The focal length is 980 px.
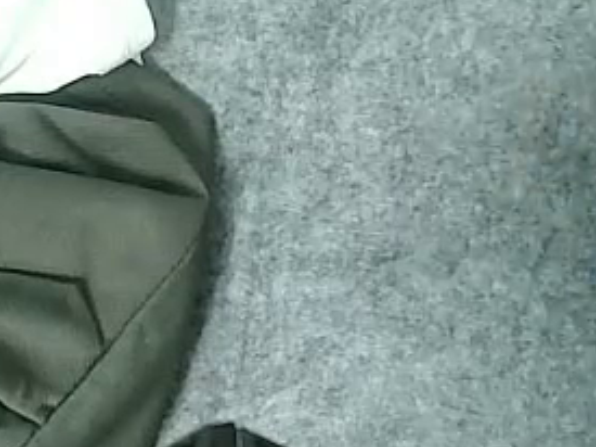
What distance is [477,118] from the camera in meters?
0.26

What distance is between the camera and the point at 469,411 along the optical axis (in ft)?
0.81

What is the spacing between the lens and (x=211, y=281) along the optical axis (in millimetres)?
261

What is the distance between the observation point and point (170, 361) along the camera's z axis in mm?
249

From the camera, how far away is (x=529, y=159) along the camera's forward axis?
0.831 ft

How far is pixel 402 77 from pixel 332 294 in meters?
0.06

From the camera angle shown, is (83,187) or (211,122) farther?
(211,122)

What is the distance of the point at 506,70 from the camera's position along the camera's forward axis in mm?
256

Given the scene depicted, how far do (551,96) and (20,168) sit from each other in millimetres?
134

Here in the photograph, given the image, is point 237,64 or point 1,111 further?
point 237,64

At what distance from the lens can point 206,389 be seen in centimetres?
25.9

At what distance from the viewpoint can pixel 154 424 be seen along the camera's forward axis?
0.25 m

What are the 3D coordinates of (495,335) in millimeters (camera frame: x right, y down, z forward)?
(51, 29, 250)

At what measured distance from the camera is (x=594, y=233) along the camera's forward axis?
9.84 inches

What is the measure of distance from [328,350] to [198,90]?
0.08 meters

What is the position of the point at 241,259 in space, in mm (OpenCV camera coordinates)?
(-15, 10, 260)

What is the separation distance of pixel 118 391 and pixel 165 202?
48 mm

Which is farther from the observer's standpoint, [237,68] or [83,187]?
[237,68]

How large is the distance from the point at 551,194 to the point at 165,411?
116 millimetres

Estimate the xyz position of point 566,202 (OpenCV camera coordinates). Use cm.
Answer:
(6.9, -0.5, 25.1)

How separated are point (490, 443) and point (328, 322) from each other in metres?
0.05
